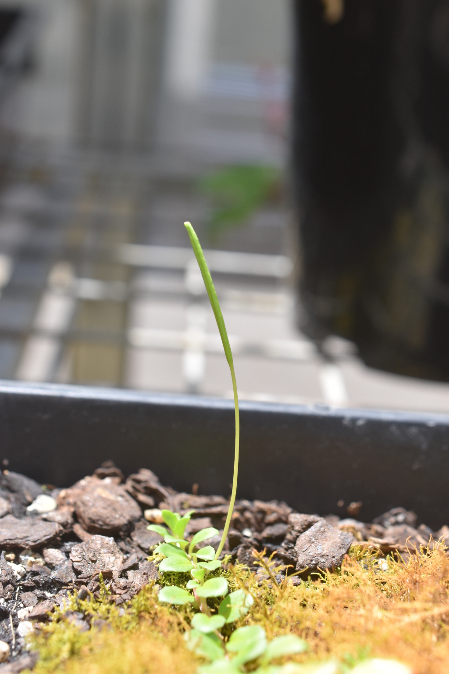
**What distance is there between the bark mulch chip at (x=97, y=556) and the curved plant stem at (x=229, y=363)? Reply in plain English.**
Roughly 0.051 m.

**What's the distance from my viewpoint to the curved plant stem at (x=229, y=363)? Reply in plain English.**
About 0.174 m.

**How far off is the bark mulch chip at (x=97, y=556) from whoever took this picture? Reply in plain English.**
0.190 m, roughly.

